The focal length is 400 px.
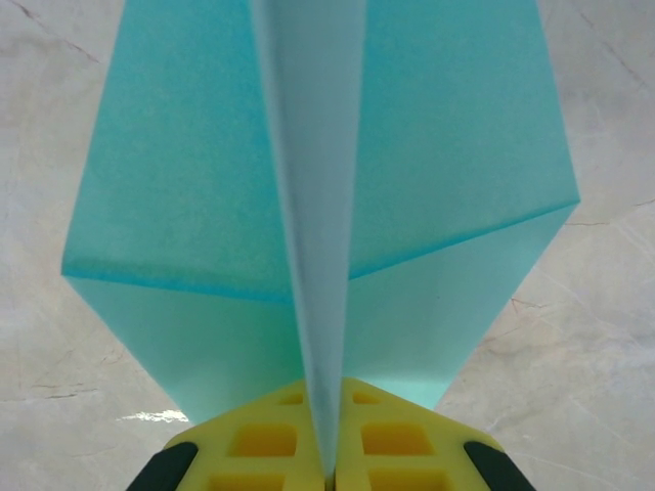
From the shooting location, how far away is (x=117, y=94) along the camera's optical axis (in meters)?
0.085

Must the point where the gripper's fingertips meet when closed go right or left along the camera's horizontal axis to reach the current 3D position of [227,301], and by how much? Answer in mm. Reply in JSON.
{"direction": "left", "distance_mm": 25}

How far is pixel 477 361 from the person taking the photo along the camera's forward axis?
0.125 metres

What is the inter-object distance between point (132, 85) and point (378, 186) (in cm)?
5.7

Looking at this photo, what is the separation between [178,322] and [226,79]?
60mm

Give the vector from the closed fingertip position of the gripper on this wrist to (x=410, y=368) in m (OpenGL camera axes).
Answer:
(0.022, 0.002, -0.015)

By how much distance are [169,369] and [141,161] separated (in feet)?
0.191

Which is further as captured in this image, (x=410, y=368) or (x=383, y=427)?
(x=410, y=368)

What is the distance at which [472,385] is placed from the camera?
0.129 metres

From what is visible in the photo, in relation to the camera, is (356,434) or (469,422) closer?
(356,434)

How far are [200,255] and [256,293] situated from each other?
1.6cm

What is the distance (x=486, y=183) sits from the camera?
3.48 inches

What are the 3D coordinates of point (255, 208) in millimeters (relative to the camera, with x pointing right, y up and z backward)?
(-15, 9, -91)

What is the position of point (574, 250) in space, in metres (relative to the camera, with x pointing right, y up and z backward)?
(0.069, -0.001, -0.109)

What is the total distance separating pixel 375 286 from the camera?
9.6cm

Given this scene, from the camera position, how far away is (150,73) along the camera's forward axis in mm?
84

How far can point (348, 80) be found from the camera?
81 mm

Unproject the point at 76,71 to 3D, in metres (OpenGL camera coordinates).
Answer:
(-0.056, 0.040, -0.091)

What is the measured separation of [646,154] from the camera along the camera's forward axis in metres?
0.099

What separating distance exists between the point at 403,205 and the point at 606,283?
0.231ft

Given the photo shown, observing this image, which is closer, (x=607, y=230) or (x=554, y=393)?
(x=607, y=230)

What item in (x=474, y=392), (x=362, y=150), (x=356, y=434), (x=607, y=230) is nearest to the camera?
(x=356, y=434)

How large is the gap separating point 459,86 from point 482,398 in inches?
3.90

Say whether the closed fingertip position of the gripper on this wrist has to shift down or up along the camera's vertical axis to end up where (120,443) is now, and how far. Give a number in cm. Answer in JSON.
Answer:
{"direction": "down", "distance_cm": 3.4}

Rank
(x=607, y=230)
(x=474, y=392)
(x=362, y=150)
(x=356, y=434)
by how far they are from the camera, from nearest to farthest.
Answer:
(x=356, y=434)
(x=362, y=150)
(x=607, y=230)
(x=474, y=392)

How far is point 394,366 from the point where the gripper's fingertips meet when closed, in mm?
23

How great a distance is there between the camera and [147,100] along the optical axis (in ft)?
0.280
